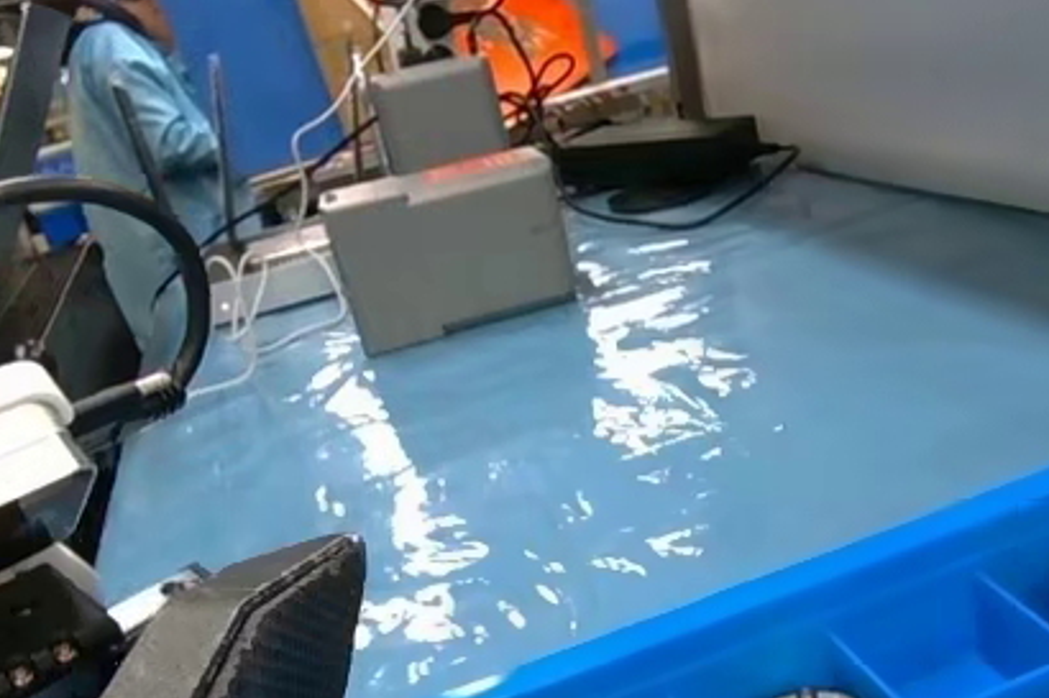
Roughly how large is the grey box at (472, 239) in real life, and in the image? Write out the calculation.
True size ≈ 17.2 cm
Edges: (341, 276), (561, 215)
Apparent size = √((561 - 341)² + (276 - 215)²) = 228 px
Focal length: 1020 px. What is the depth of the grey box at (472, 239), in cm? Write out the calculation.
Depth = focal length × true size / apparent size = 1020 × 17.2 / 228 = 76.9 cm
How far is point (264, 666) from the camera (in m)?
0.076
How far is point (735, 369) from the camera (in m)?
0.615
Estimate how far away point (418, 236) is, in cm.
75.8
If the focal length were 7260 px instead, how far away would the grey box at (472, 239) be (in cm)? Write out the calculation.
Depth = focal length × true size / apparent size = 7260 × 17.2 / 228 = 547.7 cm
